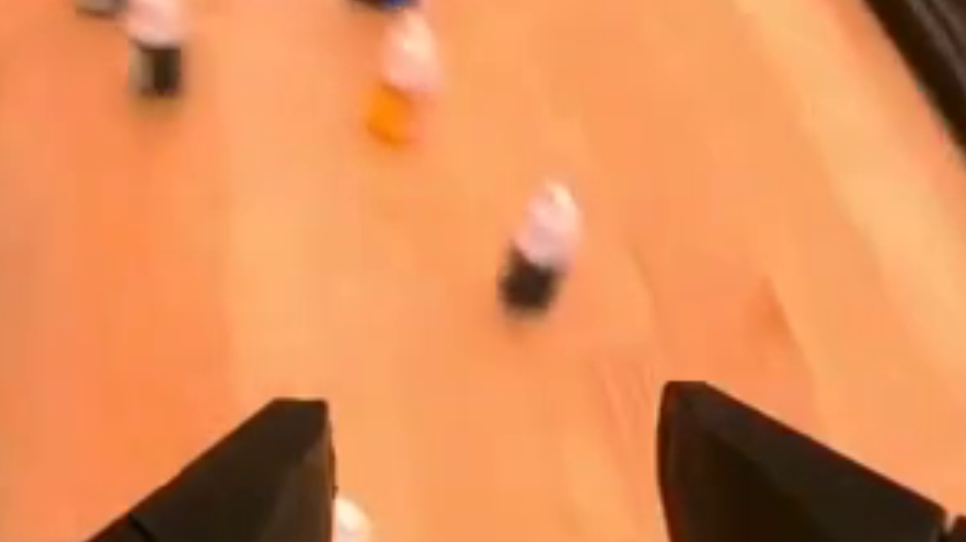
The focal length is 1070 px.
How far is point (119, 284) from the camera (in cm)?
33.8
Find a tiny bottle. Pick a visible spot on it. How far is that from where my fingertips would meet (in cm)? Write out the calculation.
Where the fingertips would meet: pixel (503, 426), depth: about 10.9 cm
Tiny bottle: pixel (409, 73), depth: about 37.2 cm
Ahead = object depth - fingertip depth = 37.2 - 10.9 = 26.3 cm
Right of the fingertips: about -0.7 cm
Down from the fingertips: about -7.8 cm
Total distance = sqrt(ahead^2 + right^2 + down^2) = sqrt(26.3^2 + (-0.7)^2 + (-7.8)^2) = 27.4 cm
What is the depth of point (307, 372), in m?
0.326
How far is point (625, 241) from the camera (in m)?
0.377
